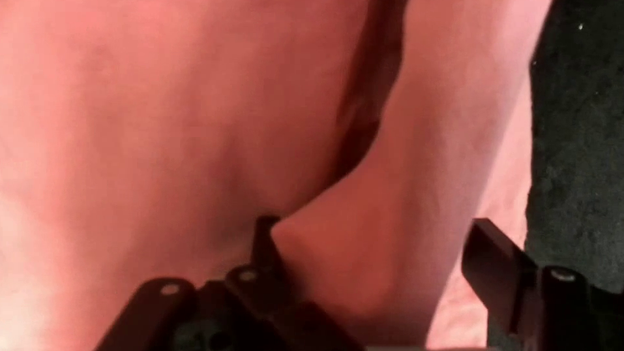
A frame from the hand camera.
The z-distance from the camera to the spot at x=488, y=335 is 0.217 m.
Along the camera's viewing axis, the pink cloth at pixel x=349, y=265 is 0.124 m out.
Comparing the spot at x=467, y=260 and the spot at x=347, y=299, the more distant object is the spot at x=467, y=260.
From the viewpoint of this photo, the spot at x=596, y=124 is 0.200 m away.
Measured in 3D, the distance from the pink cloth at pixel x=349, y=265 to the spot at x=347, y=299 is 0.008 m.
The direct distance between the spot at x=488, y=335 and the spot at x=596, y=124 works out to 0.100 m.
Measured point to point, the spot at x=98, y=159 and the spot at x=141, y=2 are 0.046 m apart.
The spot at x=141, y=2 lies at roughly 0.125 m from the camera.
